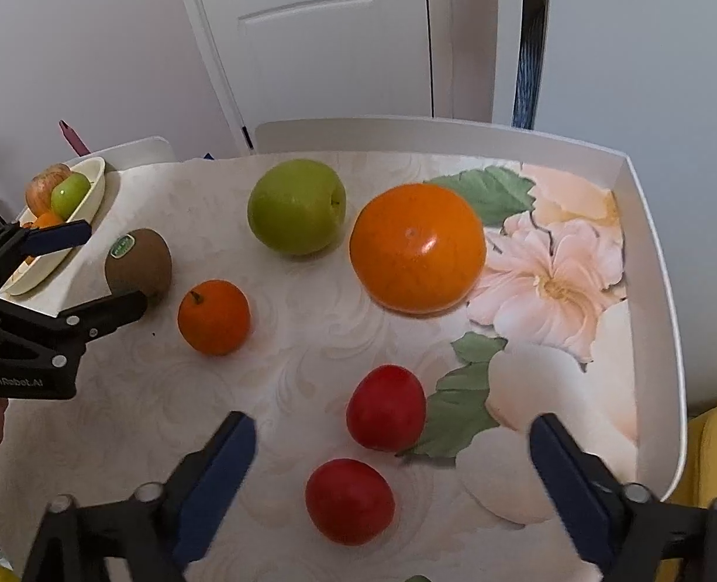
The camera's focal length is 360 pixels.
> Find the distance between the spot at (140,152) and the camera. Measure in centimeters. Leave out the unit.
31.0
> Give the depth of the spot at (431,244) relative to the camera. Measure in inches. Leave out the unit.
5.5
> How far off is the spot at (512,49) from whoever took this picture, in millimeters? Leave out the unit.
206
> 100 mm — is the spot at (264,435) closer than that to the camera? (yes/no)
No.
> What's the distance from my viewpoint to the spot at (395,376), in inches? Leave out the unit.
5.2
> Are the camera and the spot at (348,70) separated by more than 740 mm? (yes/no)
Yes.
